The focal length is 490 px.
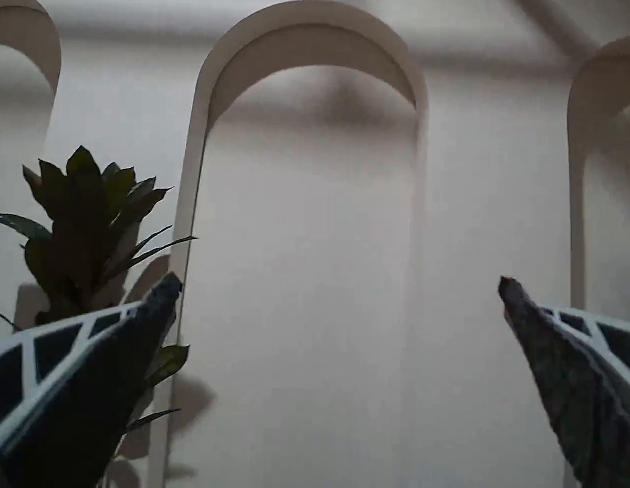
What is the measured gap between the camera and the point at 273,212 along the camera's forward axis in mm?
1768

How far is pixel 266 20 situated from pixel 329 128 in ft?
1.518

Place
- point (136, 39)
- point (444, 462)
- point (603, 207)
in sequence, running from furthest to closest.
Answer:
1. point (603, 207)
2. point (136, 39)
3. point (444, 462)

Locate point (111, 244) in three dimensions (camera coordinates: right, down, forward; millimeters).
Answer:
(-577, 8, 1398)

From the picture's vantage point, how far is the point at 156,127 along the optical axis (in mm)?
1597

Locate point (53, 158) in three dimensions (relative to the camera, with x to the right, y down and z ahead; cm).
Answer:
(-87.7, -27.0, 159.3)

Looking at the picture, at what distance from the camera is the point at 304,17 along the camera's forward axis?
173.3 centimetres

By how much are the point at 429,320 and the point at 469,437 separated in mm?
379

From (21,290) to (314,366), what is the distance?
0.988m

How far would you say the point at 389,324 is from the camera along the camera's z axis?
1.725m

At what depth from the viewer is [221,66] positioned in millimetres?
1753

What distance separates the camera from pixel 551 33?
159.7 cm

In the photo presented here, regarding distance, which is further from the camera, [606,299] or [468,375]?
[606,299]

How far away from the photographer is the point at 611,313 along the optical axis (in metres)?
1.719

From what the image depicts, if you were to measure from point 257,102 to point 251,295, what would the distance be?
27.84 inches

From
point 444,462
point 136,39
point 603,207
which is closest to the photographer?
point 444,462

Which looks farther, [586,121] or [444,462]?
[586,121]

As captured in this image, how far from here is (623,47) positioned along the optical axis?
65.04 inches

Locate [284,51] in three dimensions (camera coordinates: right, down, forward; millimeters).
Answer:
(-125, -731, 1807)

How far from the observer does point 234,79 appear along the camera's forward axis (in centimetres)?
180.5

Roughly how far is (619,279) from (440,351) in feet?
2.594

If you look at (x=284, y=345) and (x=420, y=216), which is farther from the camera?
(x=284, y=345)

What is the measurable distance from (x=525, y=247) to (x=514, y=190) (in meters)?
0.188
